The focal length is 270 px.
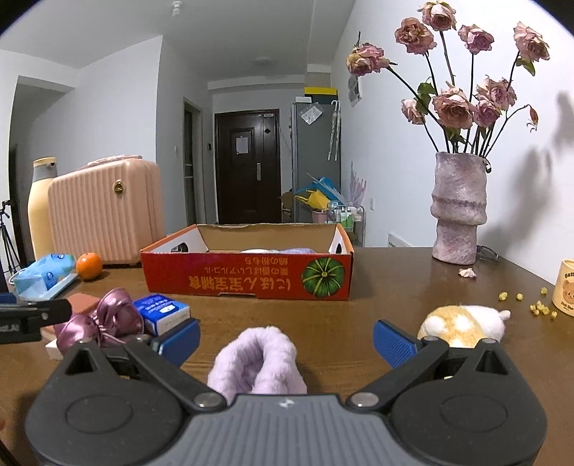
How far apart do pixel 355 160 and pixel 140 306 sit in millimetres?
2289

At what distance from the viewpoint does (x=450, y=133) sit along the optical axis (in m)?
0.417

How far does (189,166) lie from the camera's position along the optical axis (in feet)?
12.039

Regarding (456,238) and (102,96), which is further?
(102,96)

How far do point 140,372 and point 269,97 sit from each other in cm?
500.6

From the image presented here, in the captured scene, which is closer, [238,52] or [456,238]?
[456,238]

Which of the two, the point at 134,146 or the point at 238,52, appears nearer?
the point at 134,146

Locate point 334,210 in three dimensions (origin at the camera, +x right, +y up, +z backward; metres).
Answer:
(0.364, 0.367, -2.019)

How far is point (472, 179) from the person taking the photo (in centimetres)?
43.1

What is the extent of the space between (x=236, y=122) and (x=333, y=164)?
2.432 metres

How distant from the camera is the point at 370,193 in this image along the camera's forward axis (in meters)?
1.857

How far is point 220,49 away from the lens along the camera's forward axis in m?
2.652

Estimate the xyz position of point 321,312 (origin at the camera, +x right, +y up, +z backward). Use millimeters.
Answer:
(45, -71, -344)

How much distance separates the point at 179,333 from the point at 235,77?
4903 millimetres

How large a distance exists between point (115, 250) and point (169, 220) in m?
2.622

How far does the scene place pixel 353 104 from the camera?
2071 mm

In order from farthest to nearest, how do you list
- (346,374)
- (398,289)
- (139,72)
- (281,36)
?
(281,36) > (139,72) > (398,289) > (346,374)

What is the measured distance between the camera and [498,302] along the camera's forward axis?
0.327 m

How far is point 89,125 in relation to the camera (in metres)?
2.217

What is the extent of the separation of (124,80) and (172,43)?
0.744 meters

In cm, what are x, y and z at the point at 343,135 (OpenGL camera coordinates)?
(60.4, 132.2, -261.4)

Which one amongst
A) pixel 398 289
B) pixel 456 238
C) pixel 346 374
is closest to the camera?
pixel 346 374

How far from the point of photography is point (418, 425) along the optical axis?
0.043 m
